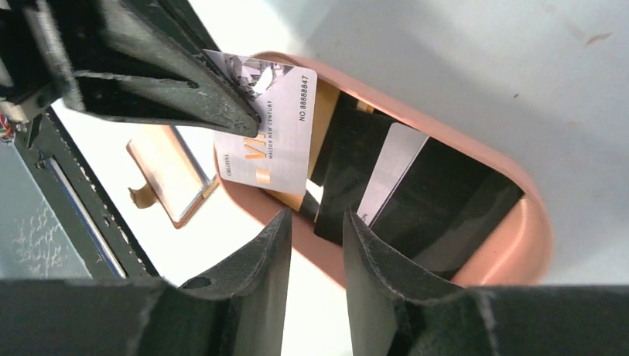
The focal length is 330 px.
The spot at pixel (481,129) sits 17.3 centimetres from the camera.
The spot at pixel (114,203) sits 39.2 centimetres from the camera.
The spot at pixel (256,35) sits 23.7 centimetres from the camera.
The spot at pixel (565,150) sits 15.6 centimetres from the camera.
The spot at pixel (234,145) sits 18.3 centimetres from the camera.
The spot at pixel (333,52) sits 20.9 centimetres from the camera.
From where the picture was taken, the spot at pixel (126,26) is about 13.4 centimetres away.
